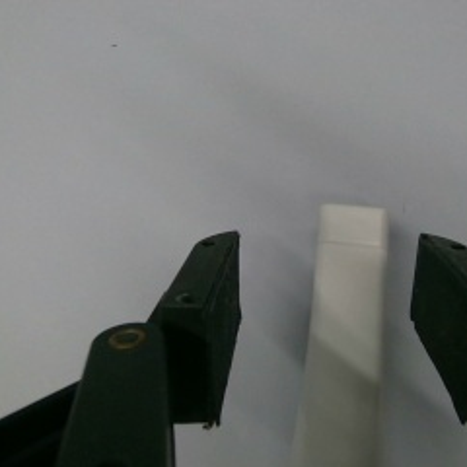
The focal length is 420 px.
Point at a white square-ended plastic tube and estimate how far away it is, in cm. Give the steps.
Pixel: (339, 413)
Opposite edges: (310, 335), (380, 340)
Span in pixels = √((380 − 310)² + (340 − 335)²) = 70 px
Real span ≈ 1.8 cm
Depth = focal length × real span / span in pixels = 420 × 1.8 / 70 = 10.8 cm
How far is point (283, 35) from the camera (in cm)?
16.1
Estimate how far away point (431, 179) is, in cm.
14.4
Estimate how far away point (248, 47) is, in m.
0.159
